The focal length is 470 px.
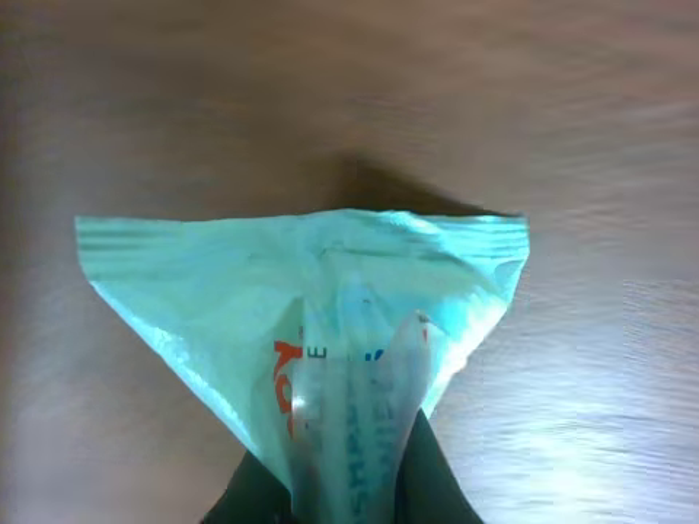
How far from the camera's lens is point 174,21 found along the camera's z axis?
91 millimetres

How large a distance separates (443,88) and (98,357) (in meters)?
0.102

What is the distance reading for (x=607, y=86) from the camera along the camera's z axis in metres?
0.094

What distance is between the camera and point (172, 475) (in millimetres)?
127

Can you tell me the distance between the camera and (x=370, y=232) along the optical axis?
0.324ft

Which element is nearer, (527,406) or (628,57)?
(628,57)

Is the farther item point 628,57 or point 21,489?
point 21,489

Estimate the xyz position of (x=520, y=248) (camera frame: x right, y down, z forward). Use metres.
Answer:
(0.037, -0.003, 0.103)

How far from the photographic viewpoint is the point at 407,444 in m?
0.069

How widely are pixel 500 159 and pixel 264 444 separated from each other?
72mm

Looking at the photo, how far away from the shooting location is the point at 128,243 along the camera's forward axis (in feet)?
0.325

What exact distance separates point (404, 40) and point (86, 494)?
0.143 meters

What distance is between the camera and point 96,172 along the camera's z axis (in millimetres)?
100

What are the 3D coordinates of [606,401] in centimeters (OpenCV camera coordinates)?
(6.3, 3.4, 11.7)

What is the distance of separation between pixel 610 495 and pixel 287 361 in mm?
105

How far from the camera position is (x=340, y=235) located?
9.8 cm

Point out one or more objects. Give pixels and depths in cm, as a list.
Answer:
- crumpled teal plastic packet [316,307]: 8.2 cm
